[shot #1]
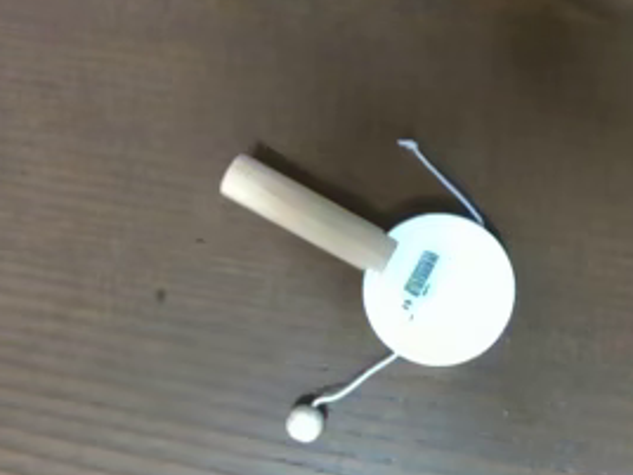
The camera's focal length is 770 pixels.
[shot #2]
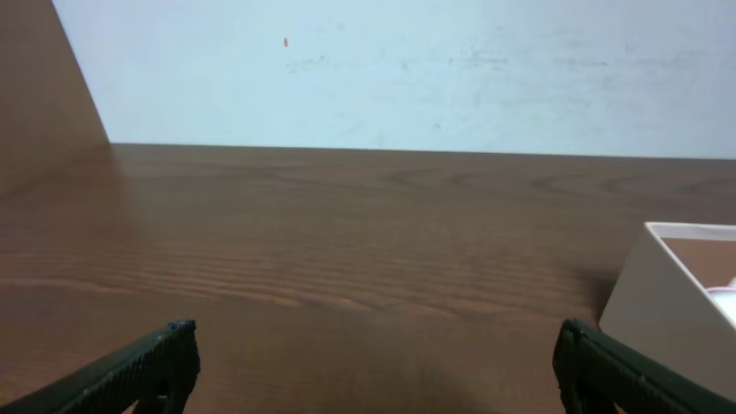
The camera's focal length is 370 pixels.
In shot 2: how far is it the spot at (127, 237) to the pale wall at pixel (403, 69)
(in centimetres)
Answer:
about 42.6 cm
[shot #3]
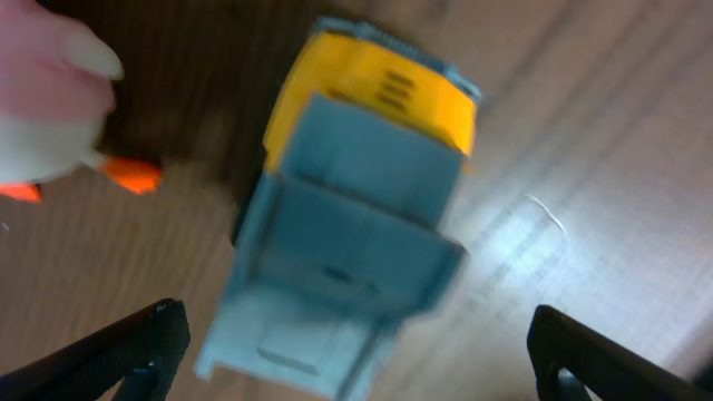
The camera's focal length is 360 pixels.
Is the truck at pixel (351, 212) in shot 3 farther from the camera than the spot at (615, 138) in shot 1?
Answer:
no
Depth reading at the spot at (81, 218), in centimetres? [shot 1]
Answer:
about 28.2 cm
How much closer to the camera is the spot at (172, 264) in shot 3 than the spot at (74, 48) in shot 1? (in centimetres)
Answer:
13.2 cm
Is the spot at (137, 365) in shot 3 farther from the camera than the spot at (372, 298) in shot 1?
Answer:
no
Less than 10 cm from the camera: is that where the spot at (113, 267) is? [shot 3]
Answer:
no
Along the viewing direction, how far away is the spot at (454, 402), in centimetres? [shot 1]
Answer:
about 25.5 cm
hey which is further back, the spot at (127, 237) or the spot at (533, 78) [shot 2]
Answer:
the spot at (533, 78)
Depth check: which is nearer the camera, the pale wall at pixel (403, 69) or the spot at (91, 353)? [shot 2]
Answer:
the spot at (91, 353)
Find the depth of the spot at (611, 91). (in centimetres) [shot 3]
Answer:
about 13.9 cm
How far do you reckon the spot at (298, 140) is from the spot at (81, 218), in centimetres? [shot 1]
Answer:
about 7.8 cm
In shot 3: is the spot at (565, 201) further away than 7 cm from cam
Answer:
yes
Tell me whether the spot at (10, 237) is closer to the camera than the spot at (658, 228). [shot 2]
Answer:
no
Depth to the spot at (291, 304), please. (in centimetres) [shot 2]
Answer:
about 33.0 cm
